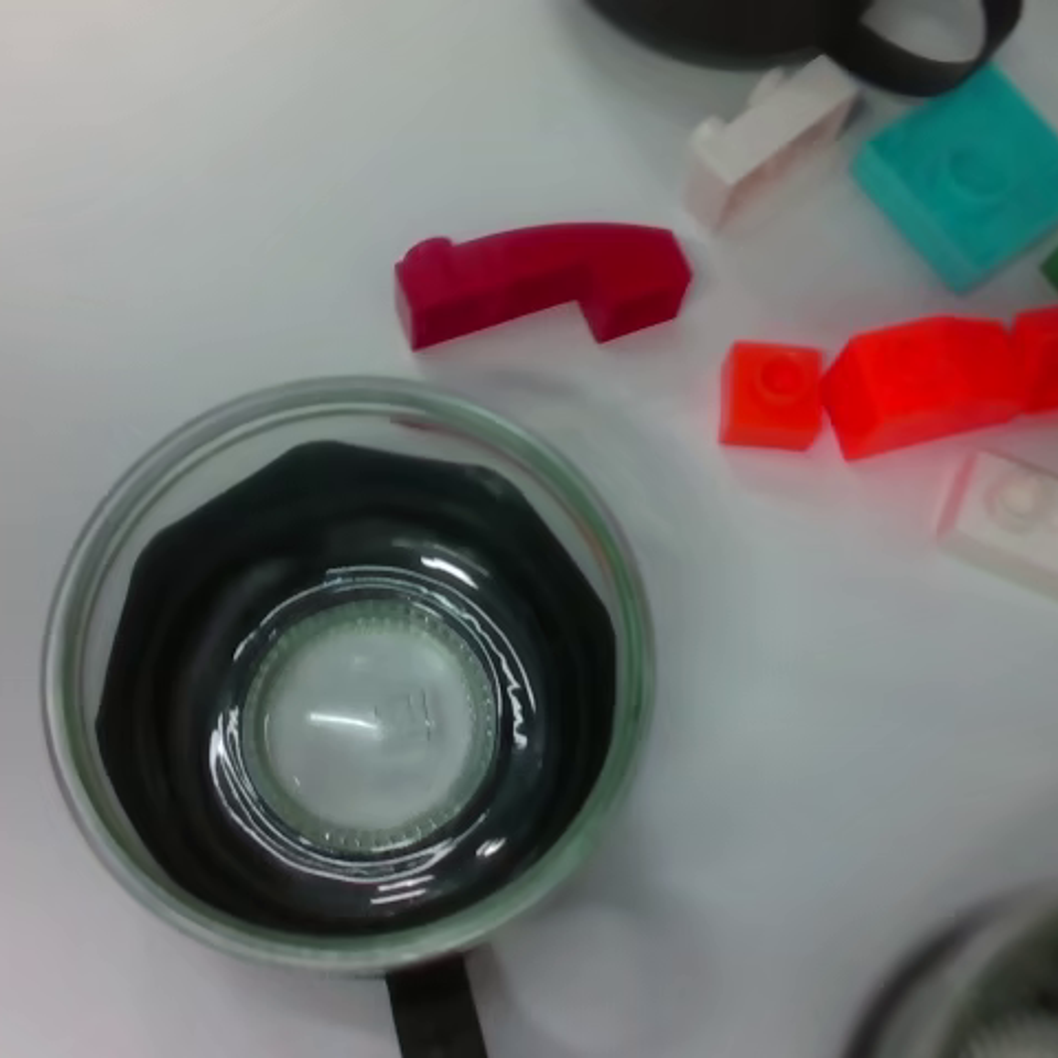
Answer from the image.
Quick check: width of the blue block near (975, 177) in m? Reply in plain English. Looks like 0.032 metres.
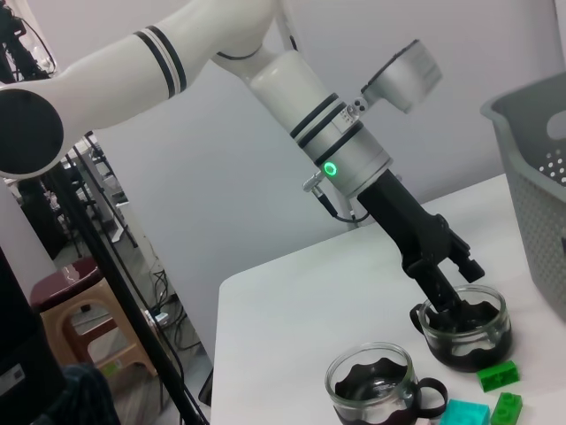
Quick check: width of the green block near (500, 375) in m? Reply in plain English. Looks like 0.018 metres.
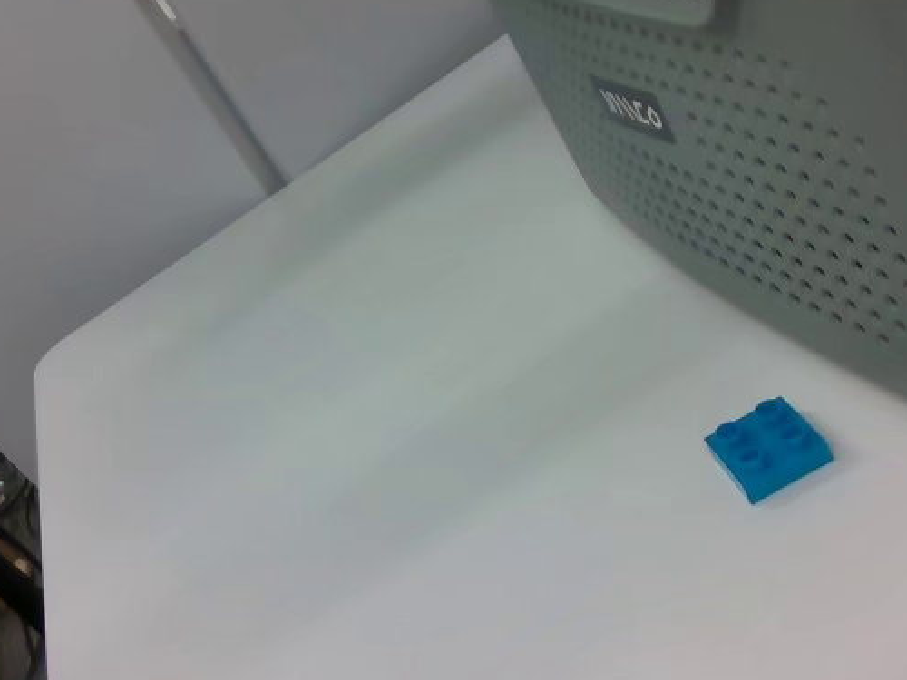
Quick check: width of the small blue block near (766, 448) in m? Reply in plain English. Looks like 0.031 metres.
